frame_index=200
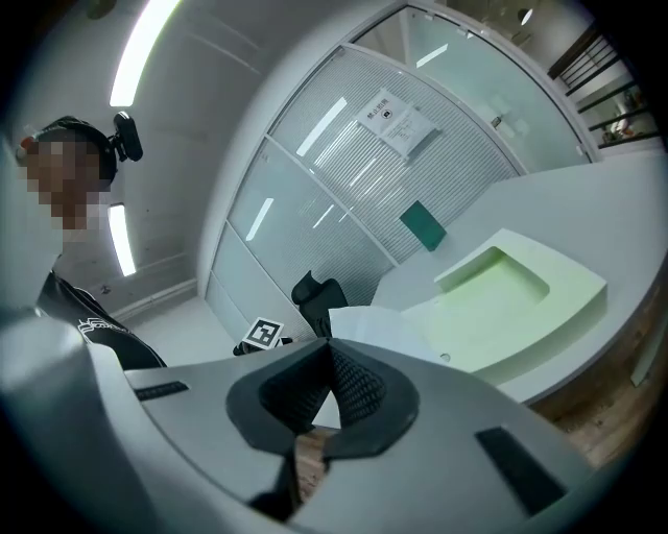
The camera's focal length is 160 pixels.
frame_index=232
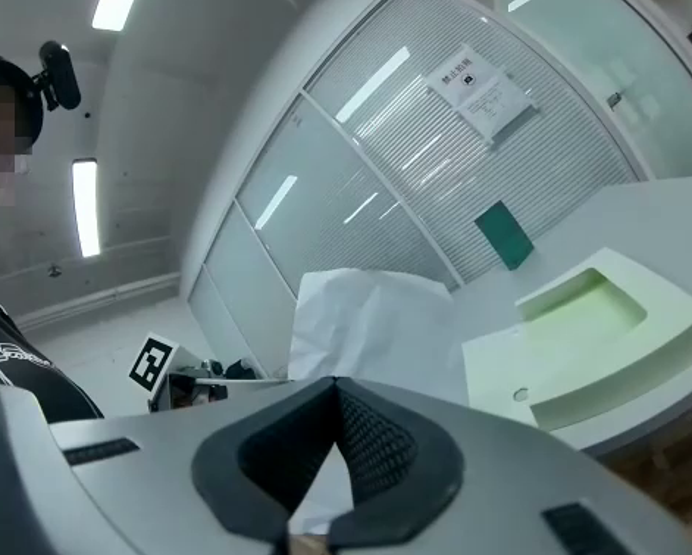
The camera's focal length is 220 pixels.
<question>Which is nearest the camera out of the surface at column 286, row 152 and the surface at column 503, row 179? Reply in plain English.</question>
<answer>The surface at column 503, row 179, I think.</answer>
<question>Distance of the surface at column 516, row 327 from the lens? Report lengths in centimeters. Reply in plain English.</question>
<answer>46 cm or so.</answer>
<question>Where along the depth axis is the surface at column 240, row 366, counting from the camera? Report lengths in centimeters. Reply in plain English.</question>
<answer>I'd estimate 264 cm.</answer>
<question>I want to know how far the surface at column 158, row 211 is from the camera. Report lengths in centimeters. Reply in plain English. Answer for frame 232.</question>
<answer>Roughly 268 cm from the viewpoint.</answer>
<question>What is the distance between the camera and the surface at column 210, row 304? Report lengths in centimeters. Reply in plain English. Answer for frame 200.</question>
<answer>Maybe 286 cm.</answer>
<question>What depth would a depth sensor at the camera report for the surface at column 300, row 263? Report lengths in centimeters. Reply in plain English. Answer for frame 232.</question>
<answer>About 172 cm.</answer>
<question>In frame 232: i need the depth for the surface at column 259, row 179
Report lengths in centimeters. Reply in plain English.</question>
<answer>Somewhere near 173 cm.</answer>
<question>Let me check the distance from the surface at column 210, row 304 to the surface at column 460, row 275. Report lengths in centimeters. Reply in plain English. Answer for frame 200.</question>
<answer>Roughly 398 cm in a straight line.</answer>
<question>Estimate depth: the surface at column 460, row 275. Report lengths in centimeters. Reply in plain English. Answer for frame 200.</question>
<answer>The surface at column 460, row 275 sits about 37 cm away.</answer>
